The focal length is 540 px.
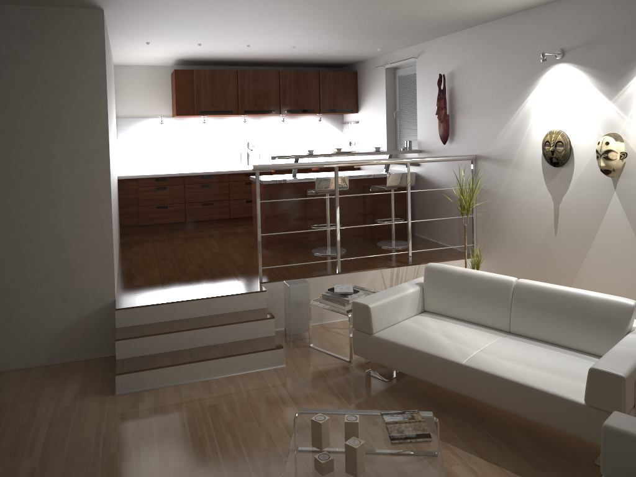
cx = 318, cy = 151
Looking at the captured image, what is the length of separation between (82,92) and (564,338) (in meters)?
3.89

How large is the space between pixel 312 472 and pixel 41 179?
3039 mm

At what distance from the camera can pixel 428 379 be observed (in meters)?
3.42

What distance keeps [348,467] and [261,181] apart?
13.1ft

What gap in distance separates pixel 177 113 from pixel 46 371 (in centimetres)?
398

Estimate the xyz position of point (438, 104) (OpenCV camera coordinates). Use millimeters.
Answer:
(1326, -514, 5970)

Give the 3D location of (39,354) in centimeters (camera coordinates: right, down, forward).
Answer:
(-219, 160, 427)

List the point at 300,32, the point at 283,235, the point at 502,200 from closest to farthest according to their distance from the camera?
the point at 502,200, the point at 300,32, the point at 283,235

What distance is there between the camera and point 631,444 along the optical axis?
211 centimetres

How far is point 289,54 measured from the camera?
7222 mm

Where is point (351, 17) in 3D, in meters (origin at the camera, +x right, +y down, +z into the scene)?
(0.30, -1.21, 4.91)

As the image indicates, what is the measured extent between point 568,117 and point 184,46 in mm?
4141

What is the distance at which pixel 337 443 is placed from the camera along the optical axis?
268 centimetres

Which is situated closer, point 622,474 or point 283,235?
point 622,474

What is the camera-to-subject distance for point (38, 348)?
14.0 ft

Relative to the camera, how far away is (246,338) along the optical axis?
4.31 m

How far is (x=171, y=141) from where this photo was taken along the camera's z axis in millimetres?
8041

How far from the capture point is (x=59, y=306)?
431 cm

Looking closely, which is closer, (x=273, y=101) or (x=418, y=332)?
(x=418, y=332)

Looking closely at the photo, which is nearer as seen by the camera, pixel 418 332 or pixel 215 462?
pixel 215 462

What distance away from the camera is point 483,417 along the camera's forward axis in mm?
3355

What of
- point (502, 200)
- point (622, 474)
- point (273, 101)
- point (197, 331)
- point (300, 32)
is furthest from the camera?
point (273, 101)

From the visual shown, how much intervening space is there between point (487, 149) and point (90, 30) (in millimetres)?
3766
